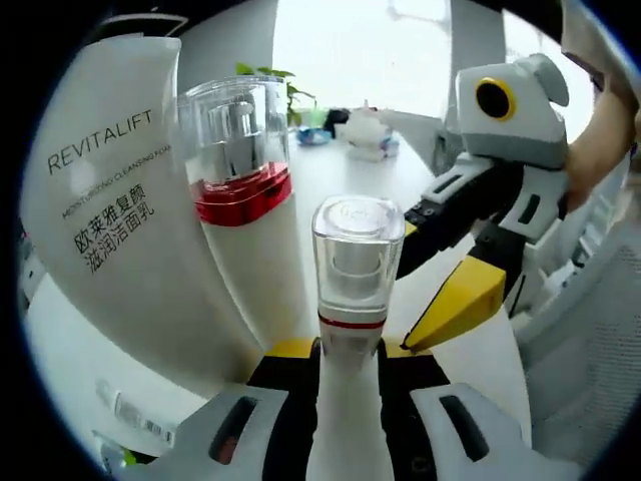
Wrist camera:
Using depth, how far is the white table near <346, 170> from the red-collared pump bottle near <245, 210>? Give it in centimeters. Return JSON.
Answer:
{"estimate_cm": 46.9}
What is the range offset of the white table near <346, 170> behind point <207, 285>? Give it in centimeters. Return JSON.
Answer:
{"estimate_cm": 44.1}
How much distance separates the camera from point <274, 273>? Give it in centimeters. Return JSON.
Answer:
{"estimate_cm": 8.3}
The red-collared pump bottle near <245, 210> or point <366, 79>: which one is farther away from the camera? Return JSON.
Answer:
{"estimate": "point <366, 79>"}
How far into the scene is point <419, 158>, counting from the camera? Give it in centimeters. Return JSON.
Answer:
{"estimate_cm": 67.3}
How far away does point <496, 355> sit from the point where this was shot? Give it in centimeters. Return JSON.
Answer:
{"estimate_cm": 13.2}
Is point <468, 227> farther from the camera than point <382, 303>? Return JSON.
Answer:
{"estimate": true}
